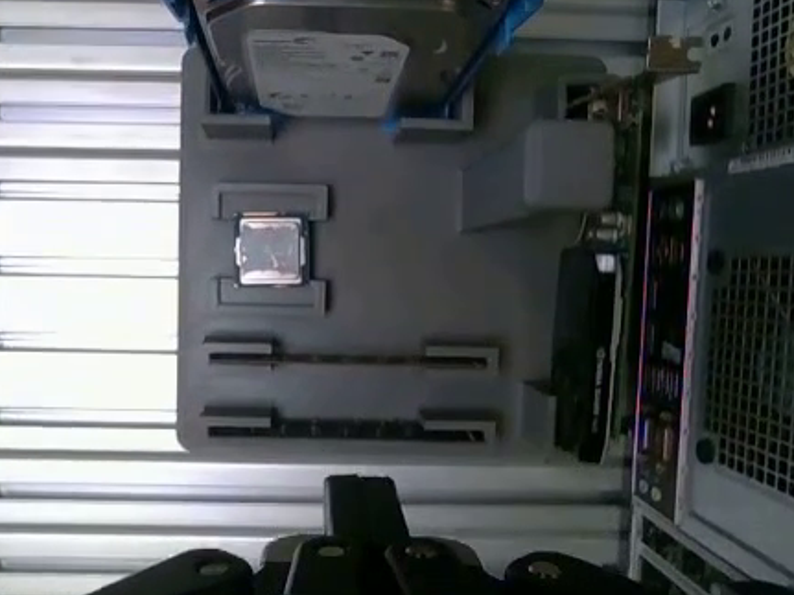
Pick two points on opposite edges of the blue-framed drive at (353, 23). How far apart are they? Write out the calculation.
True size: about 11.3 cm
Opposite edges: (173, 13), (515, 32)
Size in the image = sqrt((515 - 173)^2 + (32 - 13)^2) = 343 px
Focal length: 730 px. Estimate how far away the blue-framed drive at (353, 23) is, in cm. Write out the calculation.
Depth = focal length * true size / size in the image = 730 * 11.3 / 343 = 24.0 cm
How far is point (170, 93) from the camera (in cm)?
37.2
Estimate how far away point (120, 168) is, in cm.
37.3
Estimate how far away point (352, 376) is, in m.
0.37
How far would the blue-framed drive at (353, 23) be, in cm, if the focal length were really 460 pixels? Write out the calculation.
Depth = focal length * true size / size in the image = 460 * 11.3 / 343 = 15.2 cm
